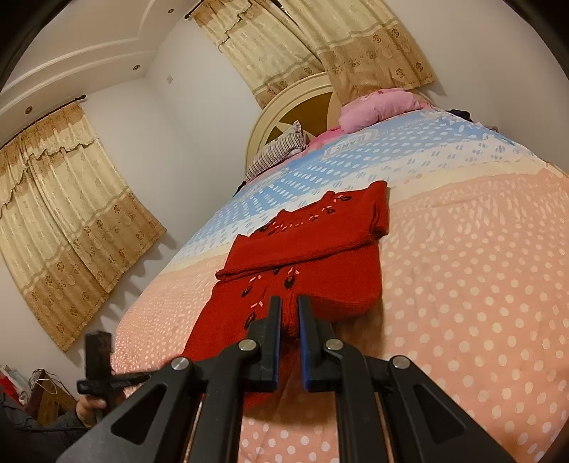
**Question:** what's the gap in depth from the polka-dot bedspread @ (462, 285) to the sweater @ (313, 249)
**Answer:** Approximately 0.7 ft

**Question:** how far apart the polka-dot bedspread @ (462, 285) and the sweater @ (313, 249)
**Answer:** Approximately 0.8 ft

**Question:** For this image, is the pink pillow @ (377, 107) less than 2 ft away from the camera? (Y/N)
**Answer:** N

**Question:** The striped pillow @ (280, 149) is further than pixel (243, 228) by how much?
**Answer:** Approximately 3.0 ft

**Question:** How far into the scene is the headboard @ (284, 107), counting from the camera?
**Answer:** Approximately 5.5 ft

